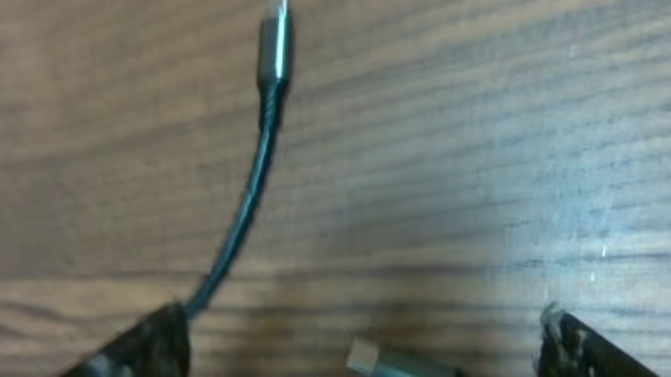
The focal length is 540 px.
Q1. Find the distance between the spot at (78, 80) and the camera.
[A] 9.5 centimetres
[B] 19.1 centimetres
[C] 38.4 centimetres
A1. B

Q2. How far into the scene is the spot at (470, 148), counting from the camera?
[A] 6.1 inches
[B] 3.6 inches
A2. A

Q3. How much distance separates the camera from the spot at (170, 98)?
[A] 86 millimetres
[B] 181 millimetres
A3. B

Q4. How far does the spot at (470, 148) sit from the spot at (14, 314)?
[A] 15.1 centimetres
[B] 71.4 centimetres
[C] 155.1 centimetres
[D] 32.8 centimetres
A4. A

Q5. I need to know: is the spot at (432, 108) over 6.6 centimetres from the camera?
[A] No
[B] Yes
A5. B

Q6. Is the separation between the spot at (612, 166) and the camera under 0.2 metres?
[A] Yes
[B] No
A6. A

